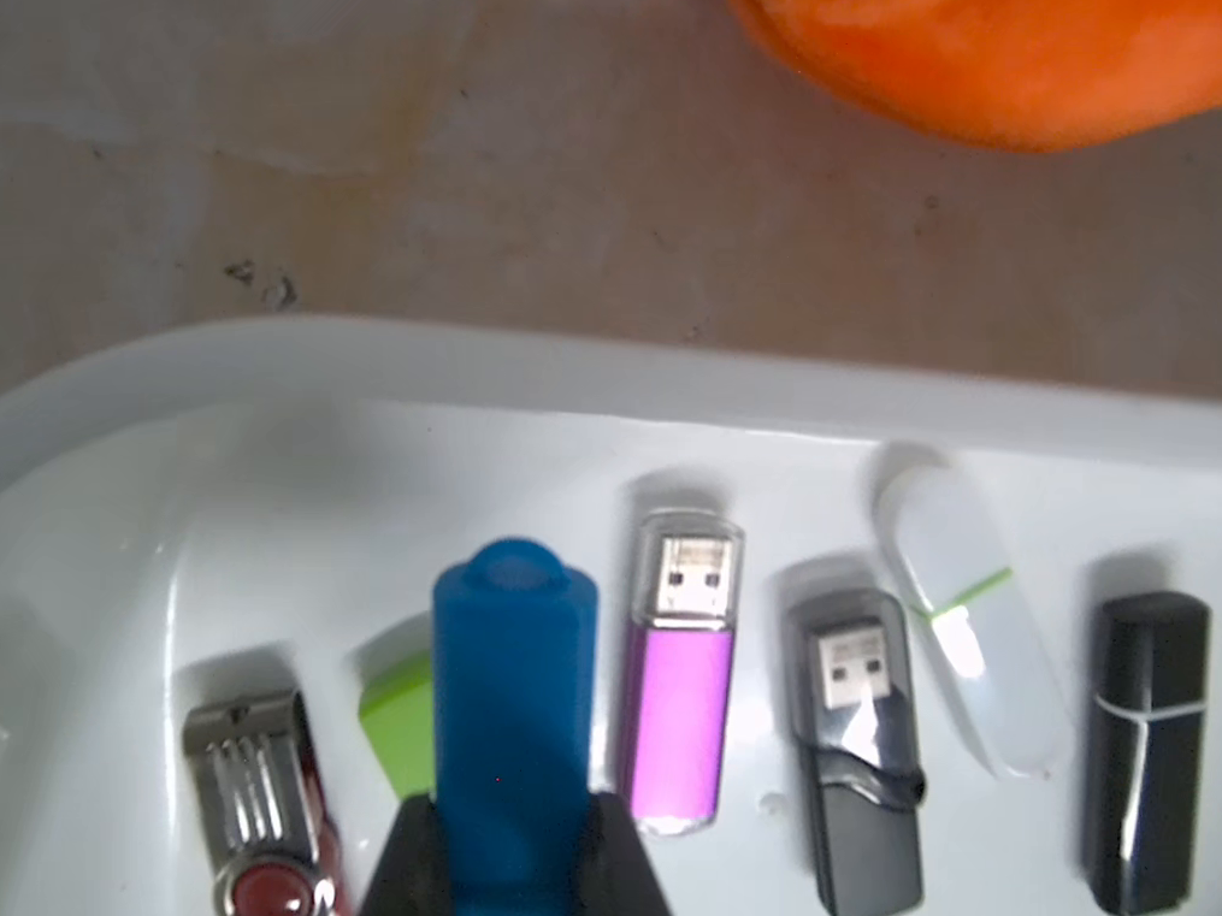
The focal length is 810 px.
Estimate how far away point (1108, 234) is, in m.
0.14
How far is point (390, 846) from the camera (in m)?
0.08
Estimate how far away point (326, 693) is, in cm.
13.3
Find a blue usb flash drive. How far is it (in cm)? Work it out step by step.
Position in the image: (494, 678)
Edge pixels: (436, 770), (588, 770)
Apparent span = 588 - 436 = 152 px
True span ≈ 1.5 cm
Distance from the camera = focal length × true span / apparent span = 810 × 1.5 / 152 = 8.0 cm
